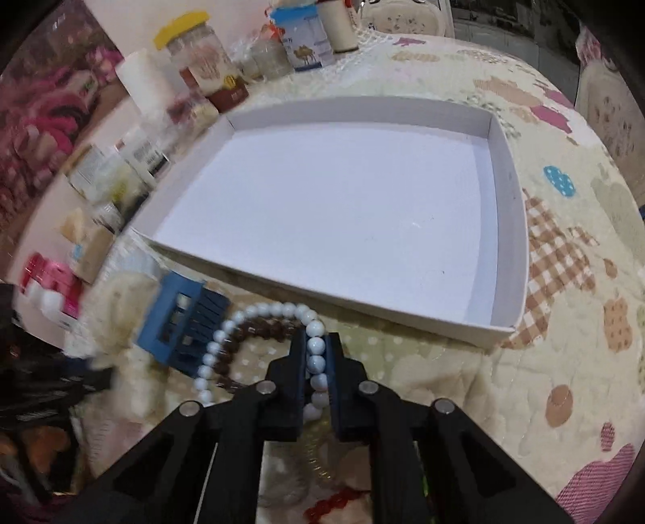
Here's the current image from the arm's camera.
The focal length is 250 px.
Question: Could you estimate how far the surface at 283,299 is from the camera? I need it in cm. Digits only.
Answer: 15.7

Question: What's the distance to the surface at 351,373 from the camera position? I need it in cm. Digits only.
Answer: 9.0

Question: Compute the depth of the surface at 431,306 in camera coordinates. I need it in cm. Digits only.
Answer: 12.4

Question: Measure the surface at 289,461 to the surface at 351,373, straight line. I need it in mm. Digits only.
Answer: 73

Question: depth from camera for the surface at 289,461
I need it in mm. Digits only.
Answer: 108

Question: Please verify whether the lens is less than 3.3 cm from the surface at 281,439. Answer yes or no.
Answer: No.

